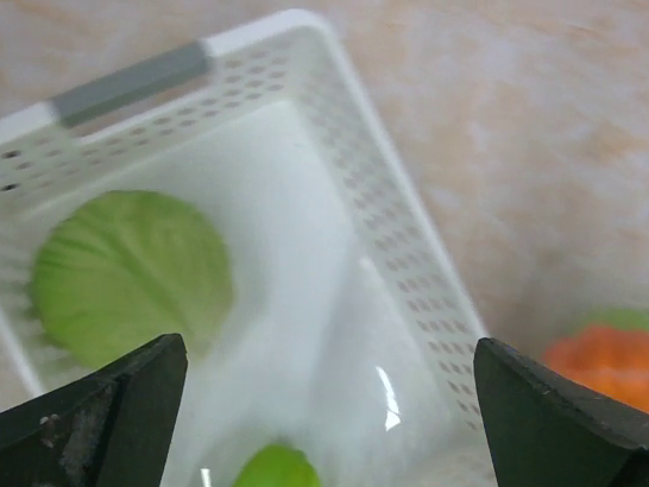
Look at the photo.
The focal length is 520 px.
the cabbage seen at column 133, row 279 distance from lens: 23.9 cm.
gripper tip distance to the white basket seen at column 336, row 367: 19.6 cm.
the cabbage seen at column 133, row 279 sideways correction: Left: 9.0 cm.
